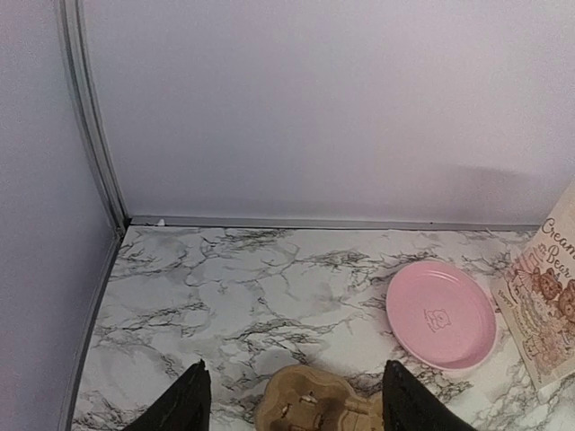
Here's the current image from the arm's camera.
Tell me the distance between pixel (161, 304) and pixel (453, 40). Answer in cm. A rough figure will do. Say it as you would aloud.
=> sixty centimetres
What distance is pixel (145, 31) from the camera at? Answer in cm. A rough figure will do. Say it as you would aloud.
=> thirty-four centimetres
Find the depth of pixel (161, 304). Answer in cm. A rough figure will do. Say it as you would aloud.
=> forty-one centimetres
Camera-to-pixel (348, 180) range? Answer in cm. A rough figure will do. Say it as you would aloud.
=> fifty-three centimetres
